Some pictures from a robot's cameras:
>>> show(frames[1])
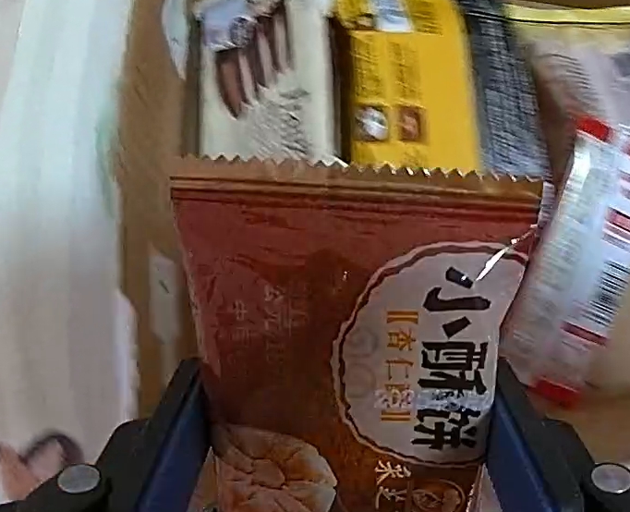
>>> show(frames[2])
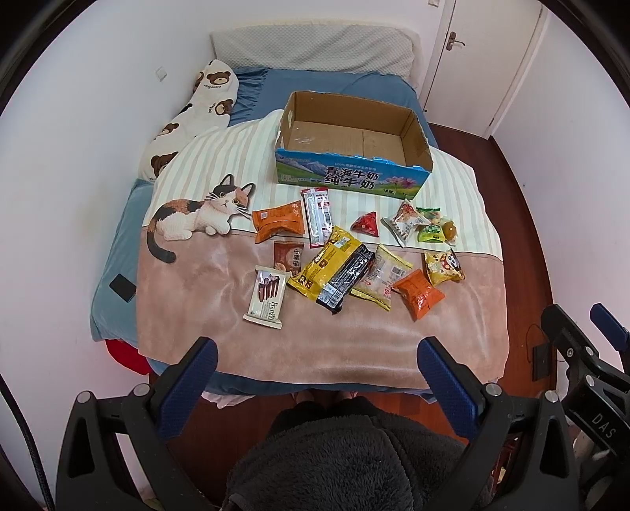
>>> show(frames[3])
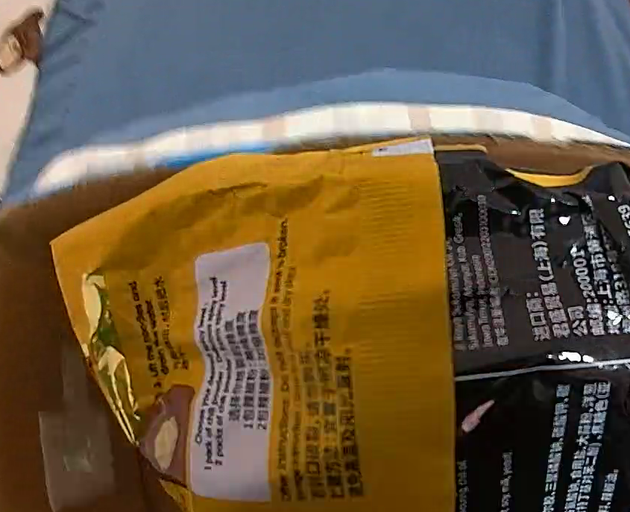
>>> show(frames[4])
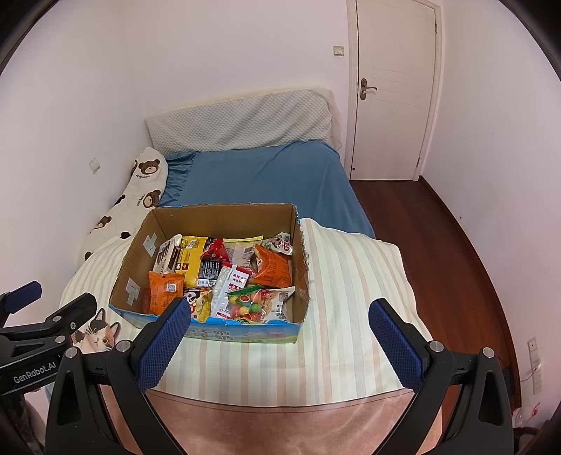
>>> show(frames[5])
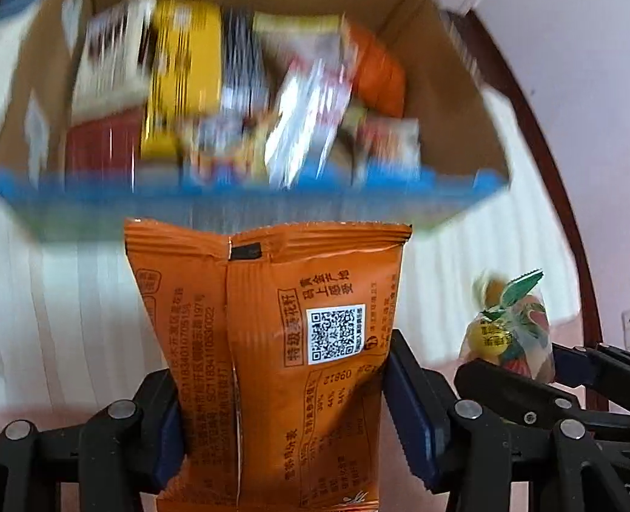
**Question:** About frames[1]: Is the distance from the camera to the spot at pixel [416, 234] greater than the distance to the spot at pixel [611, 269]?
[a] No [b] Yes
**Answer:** [a] No

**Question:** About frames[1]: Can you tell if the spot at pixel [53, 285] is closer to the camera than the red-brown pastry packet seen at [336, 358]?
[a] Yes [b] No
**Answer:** [b] No

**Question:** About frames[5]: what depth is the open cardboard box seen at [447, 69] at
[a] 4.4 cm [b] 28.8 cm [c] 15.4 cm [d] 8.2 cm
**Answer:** [b] 28.8 cm

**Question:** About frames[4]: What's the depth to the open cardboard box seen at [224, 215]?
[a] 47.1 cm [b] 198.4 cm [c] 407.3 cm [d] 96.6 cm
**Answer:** [a] 47.1 cm

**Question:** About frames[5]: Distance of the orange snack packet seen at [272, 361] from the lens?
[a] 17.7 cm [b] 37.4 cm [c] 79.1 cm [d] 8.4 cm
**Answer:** [d] 8.4 cm

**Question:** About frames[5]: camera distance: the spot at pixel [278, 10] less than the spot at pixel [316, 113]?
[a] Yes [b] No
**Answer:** [b] No

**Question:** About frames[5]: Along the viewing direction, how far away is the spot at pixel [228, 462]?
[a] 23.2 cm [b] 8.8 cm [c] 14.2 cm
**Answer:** [b] 8.8 cm

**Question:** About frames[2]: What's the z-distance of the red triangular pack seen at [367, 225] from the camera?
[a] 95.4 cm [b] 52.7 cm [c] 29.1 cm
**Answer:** [b] 52.7 cm

